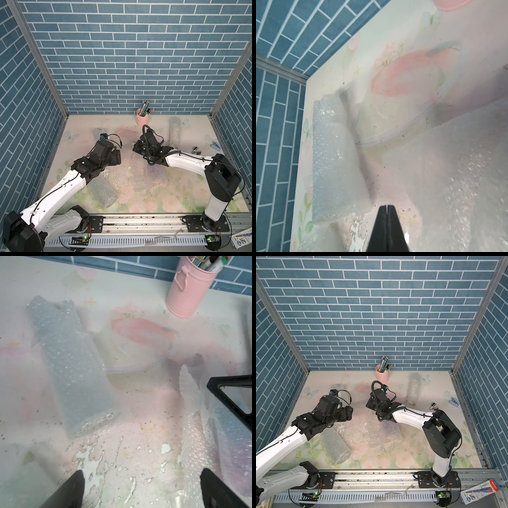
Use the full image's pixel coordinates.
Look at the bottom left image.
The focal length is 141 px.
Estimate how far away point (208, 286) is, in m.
0.34
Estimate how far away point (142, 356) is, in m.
0.34
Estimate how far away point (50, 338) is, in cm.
22.9
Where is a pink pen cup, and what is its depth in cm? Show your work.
Location: (187, 293)
Endpoints: (172, 281), (204, 296)
Size in pixels = √((204 - 172)² + (296 - 281)²) = 35 px
True size ≈ 8.6 cm
Distance = focal length · true size / size in pixels = 141 · 8.6 / 35 = 34.6 cm
